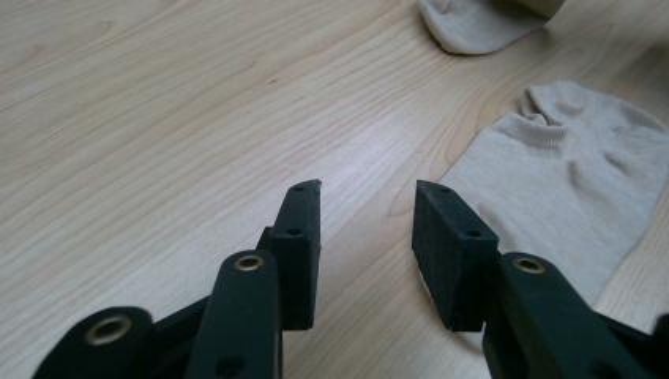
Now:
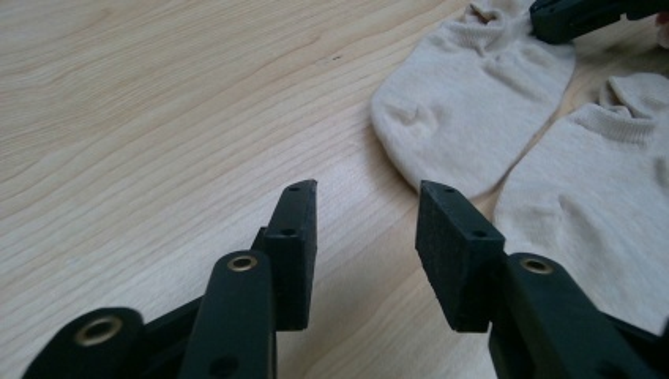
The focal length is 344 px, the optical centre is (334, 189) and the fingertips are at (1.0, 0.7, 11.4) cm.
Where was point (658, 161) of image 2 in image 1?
[571, 165]
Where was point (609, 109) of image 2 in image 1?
[527, 117]
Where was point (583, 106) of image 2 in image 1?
[505, 115]
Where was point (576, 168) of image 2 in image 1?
[499, 175]
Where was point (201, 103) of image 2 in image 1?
[137, 136]
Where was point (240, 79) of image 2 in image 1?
[176, 110]
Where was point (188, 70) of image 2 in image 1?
[124, 103]
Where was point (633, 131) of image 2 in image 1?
[548, 138]
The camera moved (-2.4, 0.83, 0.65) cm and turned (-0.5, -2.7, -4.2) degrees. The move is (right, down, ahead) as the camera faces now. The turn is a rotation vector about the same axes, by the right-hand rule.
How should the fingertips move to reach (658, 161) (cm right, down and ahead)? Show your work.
Same point in image 1: (571, 165)
Lens distortion: small
Corrected for the turn = (571, 165) rotated by (0.5, 2.7, 4.2) degrees = (597, 180)
Disparity in x = 597 - 658 = -61 px
Pixels from centre = 597 - 334 = 263 px
Depth = (focal length * move right - pixels from centre * move ahead) / disparity = (344 * (-2.4) - 263 * 0.65) / (-61) = (-825.6 - 170.95) / (-61) = -996.55 / (-61) = 16.3 cm
Right of the camera: about 15.5 cm
Down from the camera: about -1.3 cm
From the fingertips = (right, down, depth) - fingertips = (15.5, -1.3, 16.3) - (1.0, 0.7, 11.4) = (14.5, -2.0, 4.9) cm
If I closed now, would that point be between the fingertips? no
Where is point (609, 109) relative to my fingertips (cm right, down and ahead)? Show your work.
Same point in image 1: (527, 117)
Lens distortion: small
Corrected for the turn = (527, 117) rotated by (0.5, 2.7, 4.2) degrees = (554, 127)
Disparity in x = 554 - 609 = -55 px
Pixels from centre = 554 - 334 = 220 px
Depth = (focal length * move right - pixels from centre * move ahead) / disparity = (344 * (-2.4) - 220 * 0.65) / (-55) = (-825.6 - 143) / (-55) = -968.6 / (-55) = 17.6 cm
Right of the camera: about 14.3 cm
Down from the camera: about -4.2 cm
From the fingertips = (right, down, depth) - fingertips = (14.3, -4.2, 17.6) - (1.0, 0.7, 11.4) = (13.3, -4.9, 6.2) cm
If I closed now, would that point be between the fingertips? no
